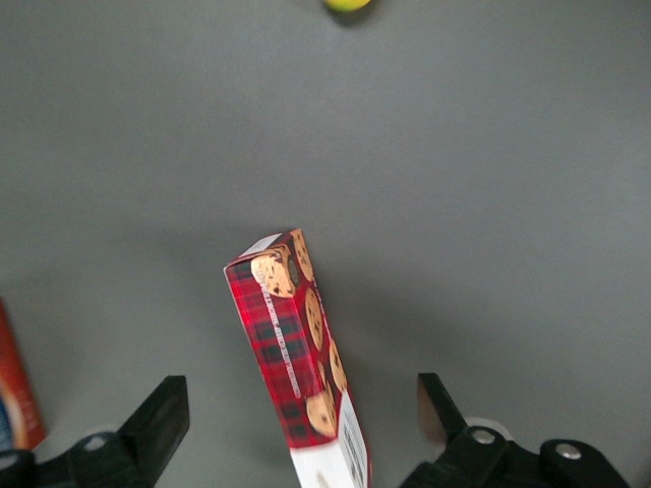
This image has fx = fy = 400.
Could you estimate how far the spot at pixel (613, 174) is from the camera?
0.350m
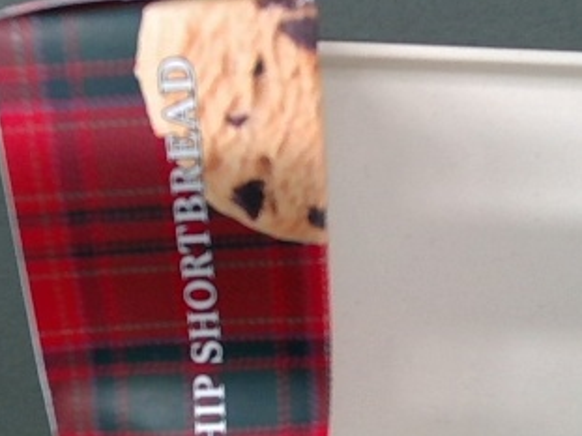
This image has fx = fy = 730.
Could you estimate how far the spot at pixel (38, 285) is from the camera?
0.088m
